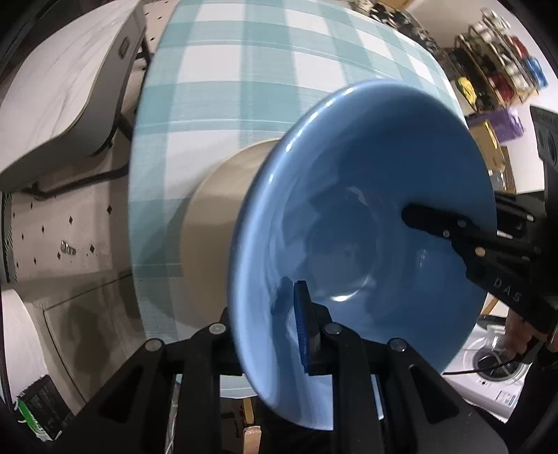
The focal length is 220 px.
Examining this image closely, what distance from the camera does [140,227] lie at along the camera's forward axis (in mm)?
165

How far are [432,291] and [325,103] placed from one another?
0.16 metres

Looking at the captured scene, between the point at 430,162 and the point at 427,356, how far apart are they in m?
0.14

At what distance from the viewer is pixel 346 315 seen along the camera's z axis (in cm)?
14.3

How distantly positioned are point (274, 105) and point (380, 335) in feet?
0.79

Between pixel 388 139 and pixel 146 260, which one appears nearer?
pixel 388 139

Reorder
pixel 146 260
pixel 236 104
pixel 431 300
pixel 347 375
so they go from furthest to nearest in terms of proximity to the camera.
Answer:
pixel 236 104 > pixel 146 260 > pixel 431 300 > pixel 347 375

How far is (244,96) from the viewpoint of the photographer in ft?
0.64

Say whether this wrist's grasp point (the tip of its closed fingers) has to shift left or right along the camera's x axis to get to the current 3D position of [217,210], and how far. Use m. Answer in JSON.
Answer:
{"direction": "left", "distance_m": 0.046}

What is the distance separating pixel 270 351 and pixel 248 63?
0.926ft

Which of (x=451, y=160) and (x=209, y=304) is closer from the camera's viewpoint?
(x=451, y=160)

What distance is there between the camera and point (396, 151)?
115 millimetres

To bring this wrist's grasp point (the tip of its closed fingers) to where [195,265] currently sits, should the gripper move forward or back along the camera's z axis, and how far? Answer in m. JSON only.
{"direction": "forward", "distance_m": 0.023}

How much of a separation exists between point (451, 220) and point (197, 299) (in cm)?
19.5

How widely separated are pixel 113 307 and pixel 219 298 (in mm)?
327

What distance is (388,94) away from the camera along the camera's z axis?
6.8 cm

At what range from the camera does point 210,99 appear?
0.18m

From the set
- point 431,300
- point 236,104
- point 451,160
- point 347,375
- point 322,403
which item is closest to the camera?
point 347,375

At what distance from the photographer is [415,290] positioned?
0.14 meters

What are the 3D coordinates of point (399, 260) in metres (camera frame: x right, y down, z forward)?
(0.096, 0.022, 0.150)

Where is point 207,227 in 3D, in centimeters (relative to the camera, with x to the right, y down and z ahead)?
(-5.4, -0.4, 15.9)

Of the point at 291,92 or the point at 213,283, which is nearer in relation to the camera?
the point at 213,283

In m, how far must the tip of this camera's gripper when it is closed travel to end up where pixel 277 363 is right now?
0.06

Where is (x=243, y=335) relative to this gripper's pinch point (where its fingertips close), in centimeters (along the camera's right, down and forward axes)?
(-1.0, -0.5, -7.4)

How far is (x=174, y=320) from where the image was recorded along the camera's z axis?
17.1 centimetres

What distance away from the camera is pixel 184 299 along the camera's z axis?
175 mm

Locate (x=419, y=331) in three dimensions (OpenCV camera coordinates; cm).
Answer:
(10.9, 7.6, 12.5)
